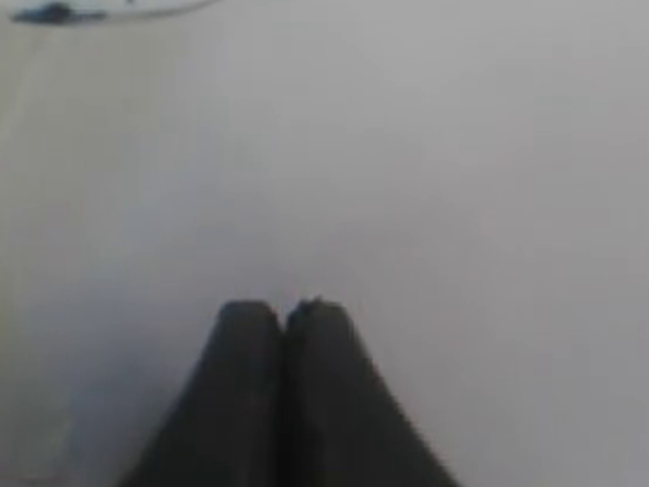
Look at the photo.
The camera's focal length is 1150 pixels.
The distance between the camera and the point at (125,277) comes out to 126 millimeters.
The vector from the point at (212,45) to the point at (577,40) has a length of 62 millimeters.
Along the camera's viewing axis, the point at (645,385) is 168 millimeters out.
The vector from the point at (209,59) to the point at (645,385) has a length of 78 millimeters.
